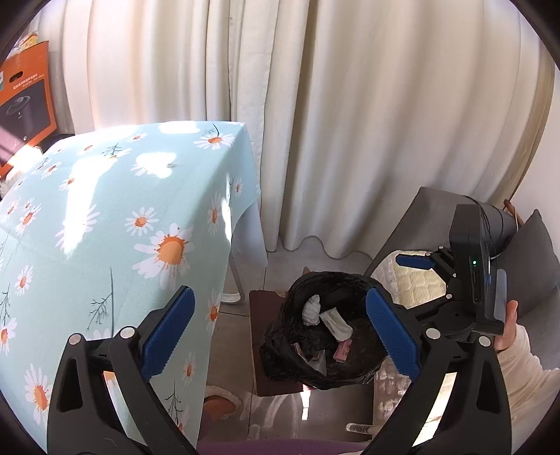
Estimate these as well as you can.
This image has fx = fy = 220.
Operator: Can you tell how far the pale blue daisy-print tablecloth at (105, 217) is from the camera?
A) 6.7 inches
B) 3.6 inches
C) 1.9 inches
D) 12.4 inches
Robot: A)
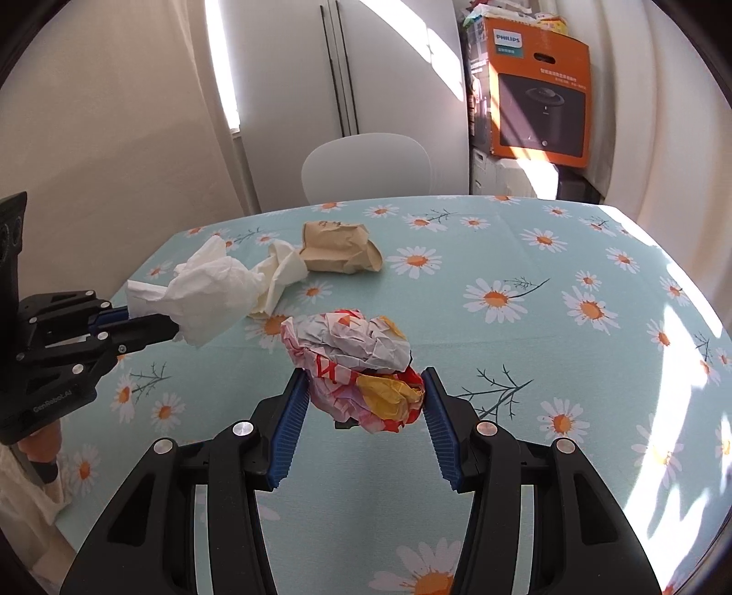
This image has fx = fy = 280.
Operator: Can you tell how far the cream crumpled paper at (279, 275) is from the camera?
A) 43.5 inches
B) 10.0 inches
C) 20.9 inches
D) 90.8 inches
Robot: B)
